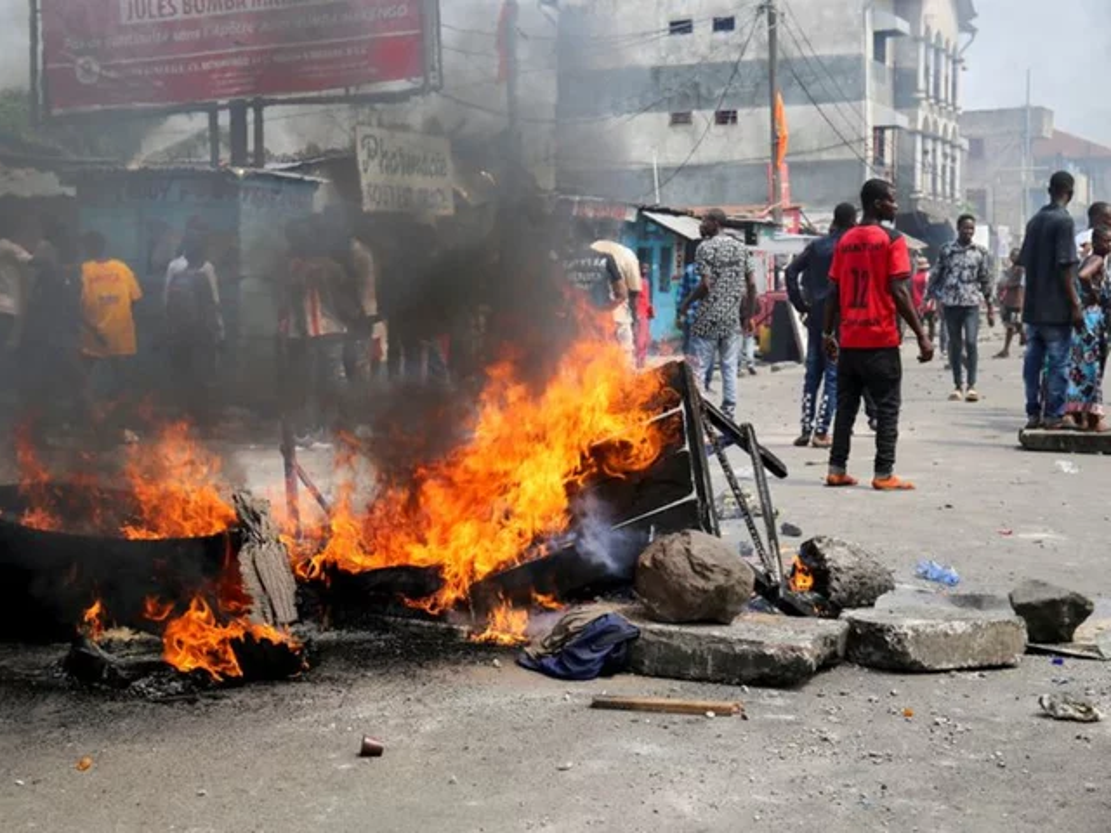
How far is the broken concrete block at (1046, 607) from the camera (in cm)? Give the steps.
Endpoints: (1009, 603), (1093, 603)
Real size ≈ 32.0 cm
Apparent size = 1093 - 1009 = 84 px
Focal length ≈ 1340 px
Distance from the camera = focal length · real size / apparent size = 1340 · 32.0 / 84 = 510.5 cm
